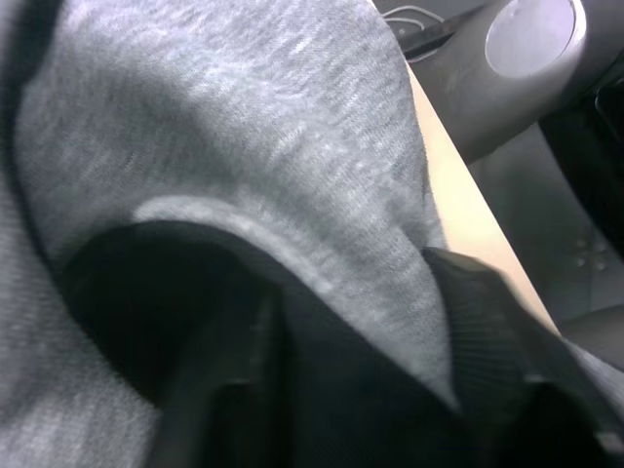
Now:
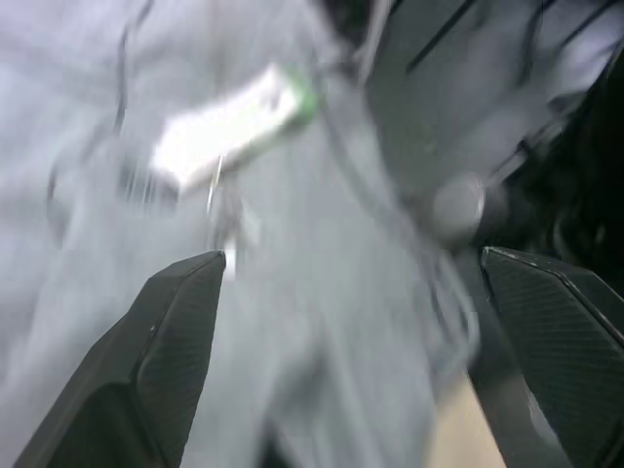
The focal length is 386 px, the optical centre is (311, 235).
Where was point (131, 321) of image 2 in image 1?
on the gripper
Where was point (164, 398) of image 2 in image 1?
on the gripper
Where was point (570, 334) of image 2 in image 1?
on the gripper
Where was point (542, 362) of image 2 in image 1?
on the gripper
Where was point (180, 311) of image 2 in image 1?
on the gripper
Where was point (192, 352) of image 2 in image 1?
on the gripper
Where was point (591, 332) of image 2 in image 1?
on the gripper
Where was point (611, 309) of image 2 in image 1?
on the gripper
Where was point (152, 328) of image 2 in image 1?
on the gripper
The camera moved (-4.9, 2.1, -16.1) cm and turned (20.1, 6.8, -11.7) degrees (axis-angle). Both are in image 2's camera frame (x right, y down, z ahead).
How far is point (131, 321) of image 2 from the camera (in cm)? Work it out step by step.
Same point in image 1: it moves with the camera, so can't triangulate
Estimated depth ~ 6.7 cm
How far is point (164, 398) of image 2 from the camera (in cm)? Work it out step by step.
Same point in image 1: it moves with the camera, so can't triangulate
Estimated depth ~ 6.5 cm
